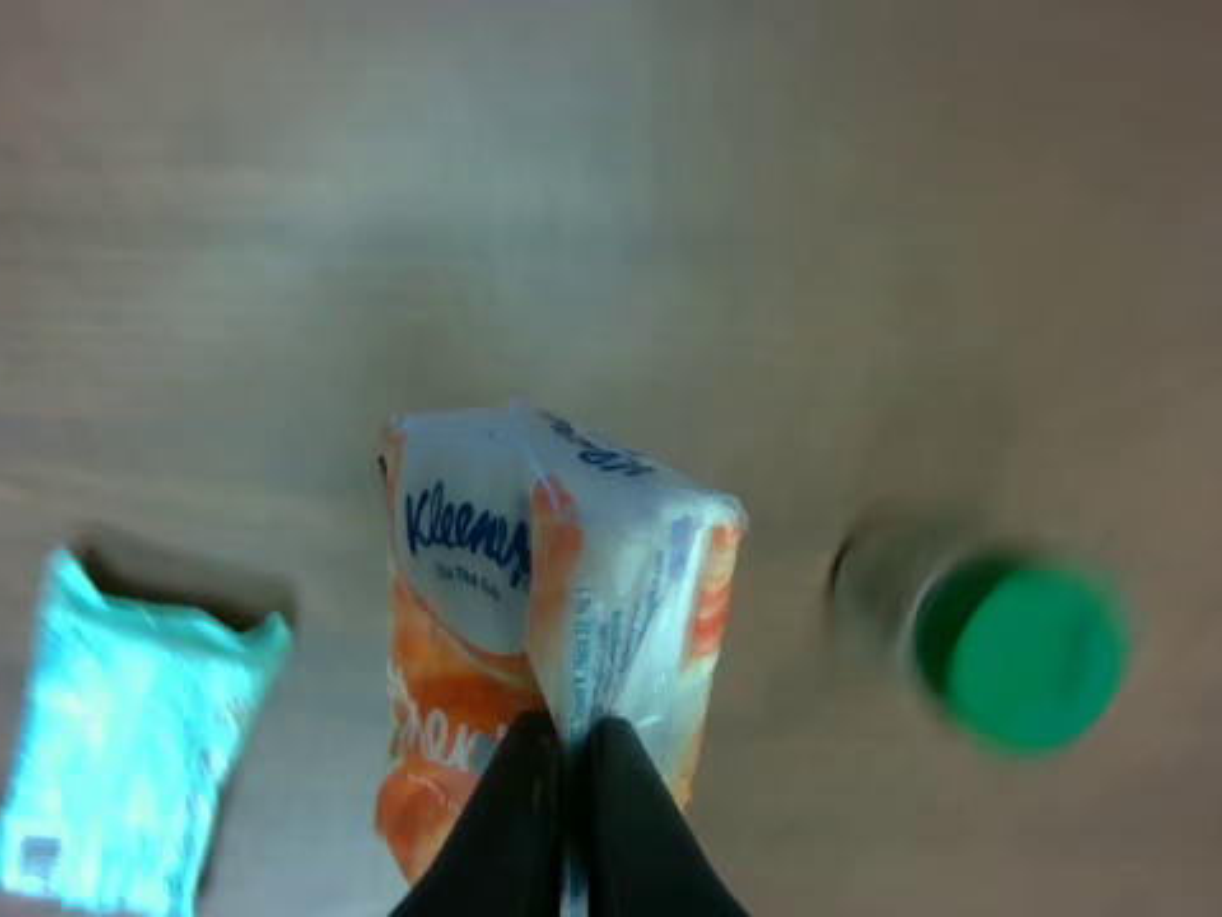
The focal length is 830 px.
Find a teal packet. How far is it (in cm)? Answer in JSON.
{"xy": [151, 678], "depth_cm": 27.6}
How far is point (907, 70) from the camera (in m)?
0.315
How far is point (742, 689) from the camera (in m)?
0.344
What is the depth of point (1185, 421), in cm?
36.3
